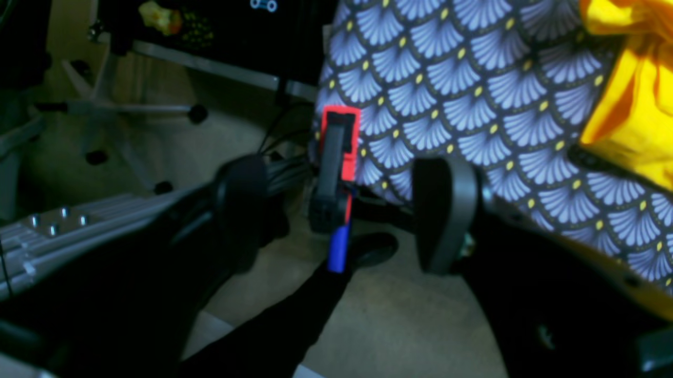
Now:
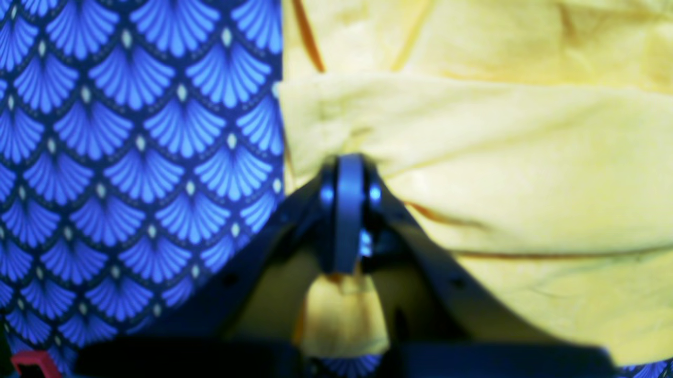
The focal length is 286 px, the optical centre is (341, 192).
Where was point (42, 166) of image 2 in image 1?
out of view
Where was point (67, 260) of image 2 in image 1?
[432, 42]
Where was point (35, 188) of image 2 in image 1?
out of view
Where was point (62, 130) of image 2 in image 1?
out of view
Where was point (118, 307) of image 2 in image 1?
[447, 87]
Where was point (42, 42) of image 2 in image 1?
out of view
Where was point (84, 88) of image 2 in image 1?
out of view
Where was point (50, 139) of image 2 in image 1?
out of view
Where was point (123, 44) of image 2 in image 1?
out of view
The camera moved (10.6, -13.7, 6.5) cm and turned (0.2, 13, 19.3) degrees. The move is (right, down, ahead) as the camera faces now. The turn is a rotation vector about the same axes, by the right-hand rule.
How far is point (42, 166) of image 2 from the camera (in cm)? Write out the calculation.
Match in image 1: out of view, so can't triangulate
Estimated depth ≈ 11.6 cm
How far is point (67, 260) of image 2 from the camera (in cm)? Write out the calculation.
Match in image 1: (432, 42)
Lens distortion: small
Corrected for the turn = (432, 42) rotated by (-0.2, -13, -19.3) degrees = (313, 37)
Shift in x = 313 - 67 = 246 px
Pixels from centre = 313 - 341 = -28 px
Depth = (focal length · move right - pixels from centre · move ahead) / shift = (286 · 10.6 - (-28) · 6.5) / 246 = (3031.6 - (-182)) / 246 = 3213.6 / 246 = 13.1 cm
